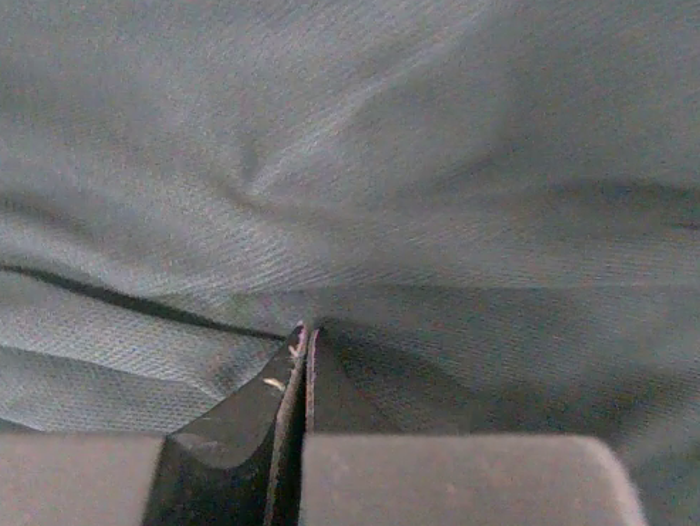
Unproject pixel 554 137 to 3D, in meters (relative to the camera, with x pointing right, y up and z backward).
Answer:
(0.046, 0.028, -0.127)

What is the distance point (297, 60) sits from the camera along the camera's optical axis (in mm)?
127

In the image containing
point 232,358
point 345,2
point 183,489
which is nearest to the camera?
point 183,489

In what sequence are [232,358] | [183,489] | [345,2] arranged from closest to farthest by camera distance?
[183,489], [345,2], [232,358]

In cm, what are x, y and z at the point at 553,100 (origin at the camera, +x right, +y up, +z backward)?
(4.5, 3.6, -12.5)

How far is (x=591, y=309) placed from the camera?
13.6 centimetres

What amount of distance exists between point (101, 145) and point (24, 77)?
1.09 inches

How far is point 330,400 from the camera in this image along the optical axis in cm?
9.4

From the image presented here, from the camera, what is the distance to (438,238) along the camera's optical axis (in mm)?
131

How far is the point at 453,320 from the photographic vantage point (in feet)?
0.459

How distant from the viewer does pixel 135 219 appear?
14.2 cm

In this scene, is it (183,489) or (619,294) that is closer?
(183,489)

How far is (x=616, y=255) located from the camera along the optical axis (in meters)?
0.127

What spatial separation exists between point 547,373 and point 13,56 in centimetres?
15.8

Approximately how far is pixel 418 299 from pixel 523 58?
0.060 meters

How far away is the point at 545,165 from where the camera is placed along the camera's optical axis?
129 millimetres

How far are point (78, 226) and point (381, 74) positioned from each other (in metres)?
0.088

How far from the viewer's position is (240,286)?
139 millimetres

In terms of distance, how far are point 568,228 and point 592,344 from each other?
30 millimetres

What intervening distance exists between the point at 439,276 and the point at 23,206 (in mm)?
112

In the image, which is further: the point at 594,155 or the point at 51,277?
the point at 51,277

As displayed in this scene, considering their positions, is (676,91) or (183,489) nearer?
(183,489)

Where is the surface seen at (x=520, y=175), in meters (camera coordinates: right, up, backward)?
(0.039, 0.020, -0.130)
